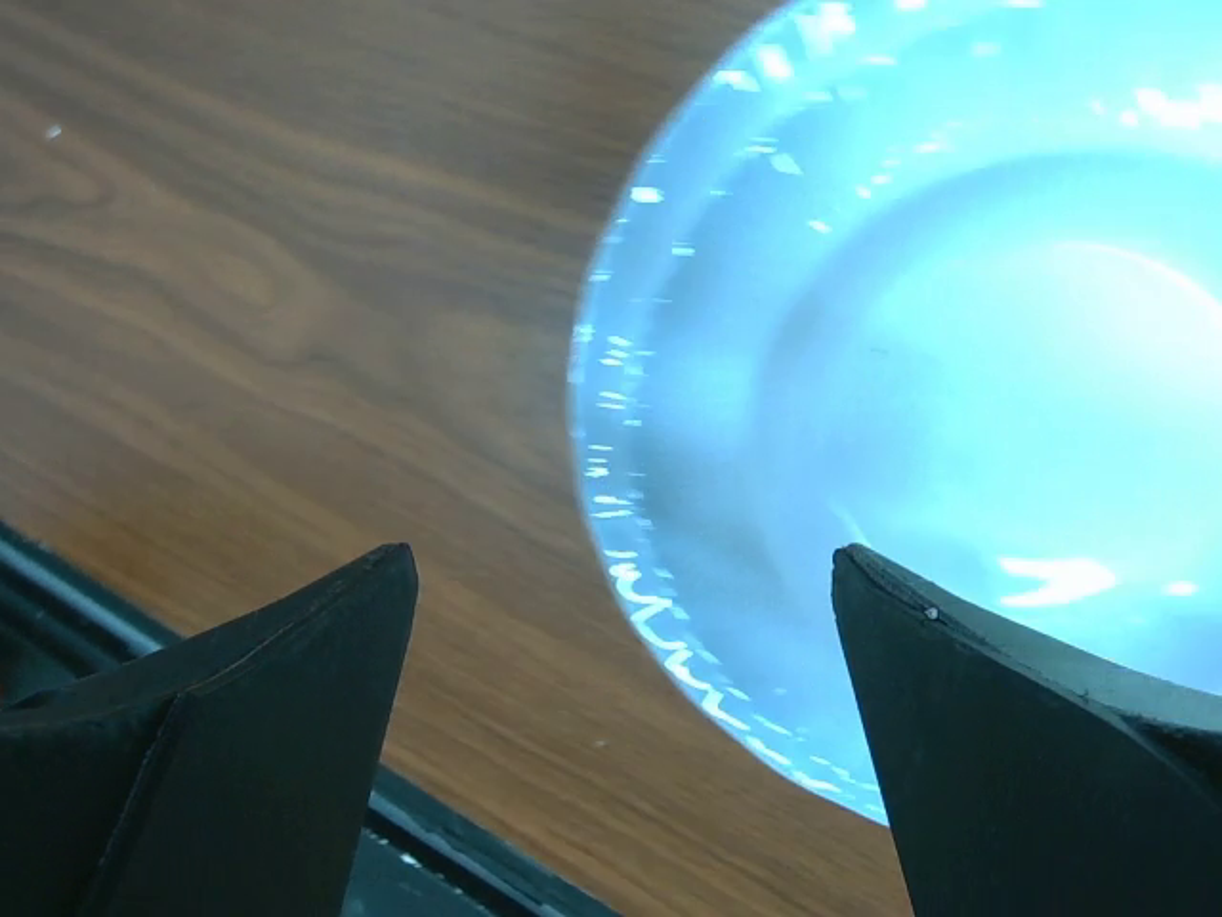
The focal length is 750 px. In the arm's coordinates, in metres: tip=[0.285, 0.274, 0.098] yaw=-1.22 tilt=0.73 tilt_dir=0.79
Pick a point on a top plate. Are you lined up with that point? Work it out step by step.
Top plate: at (902, 314)
Where the gripper would land if lowered vertically: (686, 501)
Error right in the picture ~ 0.048 m
Error up in the picture ~ 0.047 m
Picture right, in the arm's axes = (cos(yaw), sin(yaw)) = (cos(-1.22), sin(-1.22)) = (0.344, -0.939)
Picture up, in the arm's axes = (-sin(yaw), cos(yaw)) = (0.939, 0.344)
Move = error right * picture right + error up * picture up = 0.048 * (0.344, -0.939) + 0.047 * (0.939, 0.344) = (0.061, -0.029) m
Target = tip + move = (0.285, 0.274) + (0.061, -0.029) = (0.346, 0.245) m
Length of the move = sqrt(0.061**2 + (-0.029)**2) = 0.068 m
Lined up (within 0.02 m)? 0.068 >= 0.02, so no
